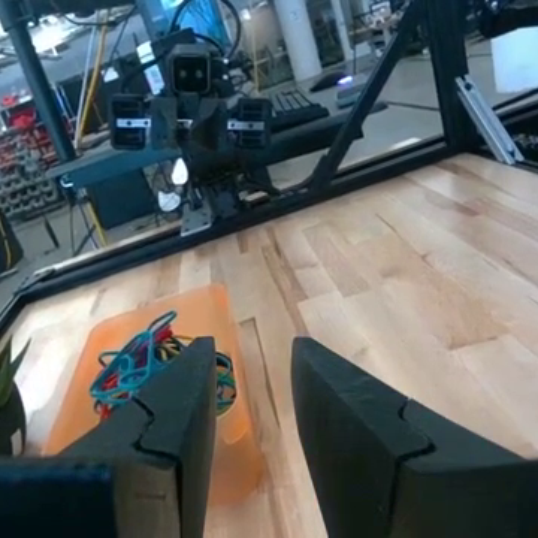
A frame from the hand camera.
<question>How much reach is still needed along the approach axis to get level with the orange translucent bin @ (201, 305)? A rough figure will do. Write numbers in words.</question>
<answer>twenty-seven centimetres</answer>
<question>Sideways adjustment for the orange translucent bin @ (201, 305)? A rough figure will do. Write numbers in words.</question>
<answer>two centimetres left</answer>
